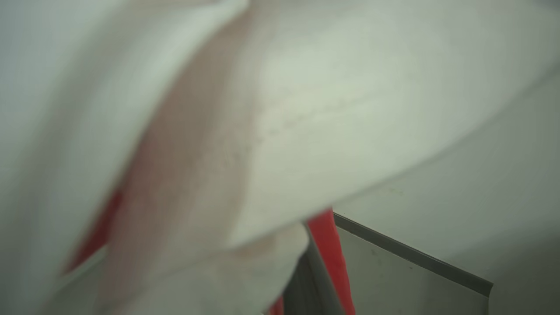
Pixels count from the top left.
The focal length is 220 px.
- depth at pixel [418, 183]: 46.8 cm.
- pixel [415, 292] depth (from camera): 51.4 cm.
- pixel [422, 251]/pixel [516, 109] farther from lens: Pixel [422, 251].
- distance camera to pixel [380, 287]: 53.5 cm.
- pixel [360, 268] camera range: 57.8 cm.
